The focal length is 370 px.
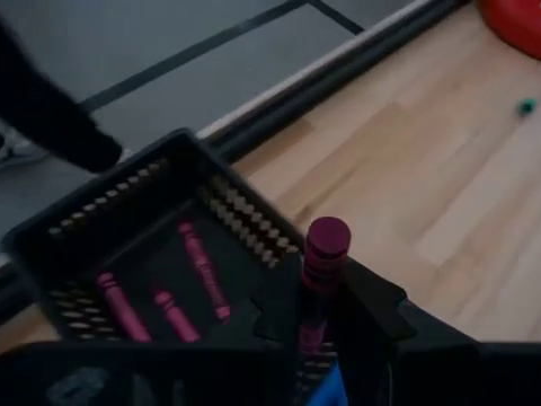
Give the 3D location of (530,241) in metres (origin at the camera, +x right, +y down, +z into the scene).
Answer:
(0.187, 0.028, 0.252)

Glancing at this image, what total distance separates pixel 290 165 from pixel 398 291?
206 mm

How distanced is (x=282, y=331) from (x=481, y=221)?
251 millimetres

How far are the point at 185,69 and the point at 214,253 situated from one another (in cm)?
144.2

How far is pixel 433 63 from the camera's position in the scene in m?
0.347

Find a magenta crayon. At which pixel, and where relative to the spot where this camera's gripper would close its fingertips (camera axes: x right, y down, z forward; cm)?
[319,276], offset (-0.3, -0.3, -2.3)

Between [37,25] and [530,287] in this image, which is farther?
[37,25]

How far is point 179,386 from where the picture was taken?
35 millimetres

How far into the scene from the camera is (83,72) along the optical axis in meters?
1.479

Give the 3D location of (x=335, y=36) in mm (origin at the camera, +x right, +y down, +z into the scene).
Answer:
(303, -775, 1689)

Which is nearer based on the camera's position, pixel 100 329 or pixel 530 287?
pixel 100 329

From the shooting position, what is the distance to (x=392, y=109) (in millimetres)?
312

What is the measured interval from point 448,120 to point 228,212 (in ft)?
0.698

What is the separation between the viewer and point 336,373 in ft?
0.571

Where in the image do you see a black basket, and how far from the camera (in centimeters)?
[115,244], 22.8 centimeters

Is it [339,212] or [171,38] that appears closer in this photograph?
[339,212]

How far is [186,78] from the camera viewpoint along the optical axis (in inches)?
58.76

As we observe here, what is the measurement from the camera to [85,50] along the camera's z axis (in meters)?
1.547

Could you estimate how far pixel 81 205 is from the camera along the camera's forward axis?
0.644 feet
